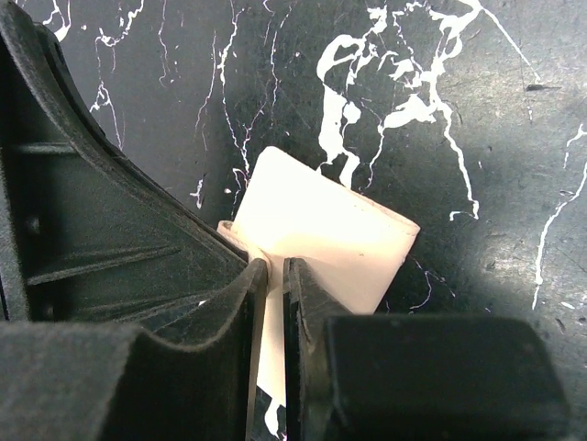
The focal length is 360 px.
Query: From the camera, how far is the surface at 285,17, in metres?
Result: 0.155 metres.
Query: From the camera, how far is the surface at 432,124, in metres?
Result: 0.137 metres.
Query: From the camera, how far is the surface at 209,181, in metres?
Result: 0.189 metres.
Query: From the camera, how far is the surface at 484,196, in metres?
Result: 0.133 metres.
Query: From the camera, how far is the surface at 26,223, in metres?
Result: 0.106 metres.
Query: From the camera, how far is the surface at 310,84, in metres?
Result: 0.155 metres.
